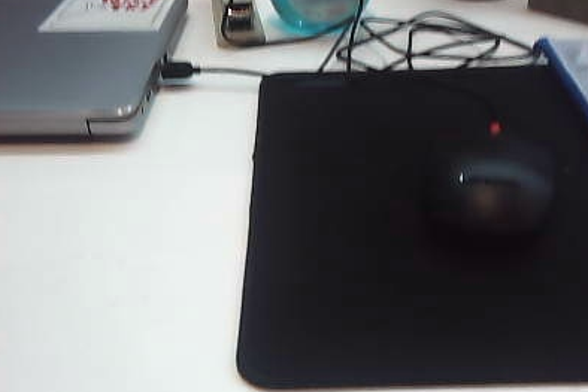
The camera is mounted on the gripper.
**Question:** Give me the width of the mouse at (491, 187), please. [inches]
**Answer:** about 2.3 in

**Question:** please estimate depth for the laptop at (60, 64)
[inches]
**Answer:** about 17.9 in

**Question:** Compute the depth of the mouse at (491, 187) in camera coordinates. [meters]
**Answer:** about 0.311 m

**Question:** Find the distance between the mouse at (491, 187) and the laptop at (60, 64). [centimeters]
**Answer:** about 30.1 cm

